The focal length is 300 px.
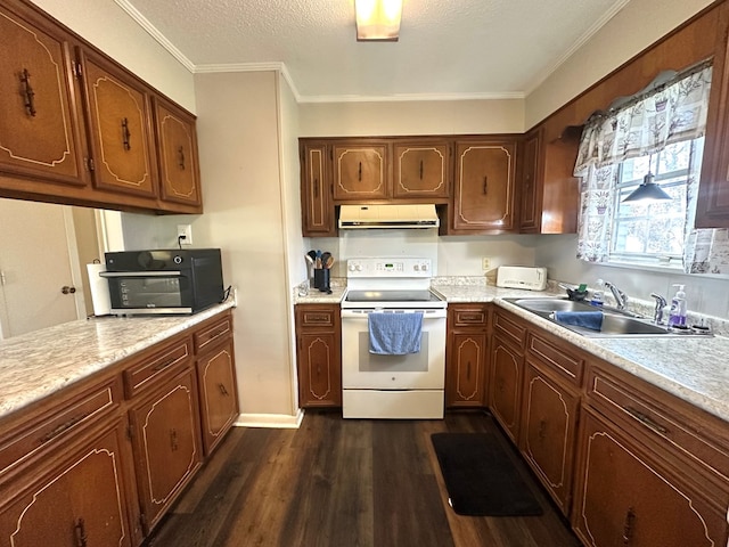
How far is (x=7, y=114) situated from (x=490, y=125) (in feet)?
9.05

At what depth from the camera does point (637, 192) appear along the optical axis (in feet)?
5.24

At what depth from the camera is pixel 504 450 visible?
1929mm

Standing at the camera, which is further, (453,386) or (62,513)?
(453,386)

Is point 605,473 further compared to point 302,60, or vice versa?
point 302,60

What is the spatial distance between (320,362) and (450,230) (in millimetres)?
1512

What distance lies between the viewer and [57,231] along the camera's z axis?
1.58 m

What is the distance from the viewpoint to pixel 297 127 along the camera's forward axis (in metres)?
2.45

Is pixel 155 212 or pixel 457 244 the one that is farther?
pixel 457 244

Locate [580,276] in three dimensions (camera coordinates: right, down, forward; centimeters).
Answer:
(157, 2, 216)

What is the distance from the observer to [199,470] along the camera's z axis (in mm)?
1775

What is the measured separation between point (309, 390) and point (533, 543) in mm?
1550

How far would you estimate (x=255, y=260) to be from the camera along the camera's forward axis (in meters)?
2.07

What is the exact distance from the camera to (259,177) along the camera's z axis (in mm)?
2008

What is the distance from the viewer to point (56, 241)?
1.58 meters

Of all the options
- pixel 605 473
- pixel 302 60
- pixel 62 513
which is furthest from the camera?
pixel 302 60

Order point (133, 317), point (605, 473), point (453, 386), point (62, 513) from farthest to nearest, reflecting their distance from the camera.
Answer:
1. point (453, 386)
2. point (133, 317)
3. point (605, 473)
4. point (62, 513)

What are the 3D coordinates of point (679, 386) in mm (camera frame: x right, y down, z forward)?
(892, 321, 843)

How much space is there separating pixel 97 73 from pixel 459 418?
9.53 ft

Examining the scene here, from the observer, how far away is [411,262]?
105 inches

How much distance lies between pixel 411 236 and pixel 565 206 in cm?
119

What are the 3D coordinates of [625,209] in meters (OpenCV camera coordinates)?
(1.65, -0.41, 1.88)

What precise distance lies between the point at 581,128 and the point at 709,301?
131 centimetres
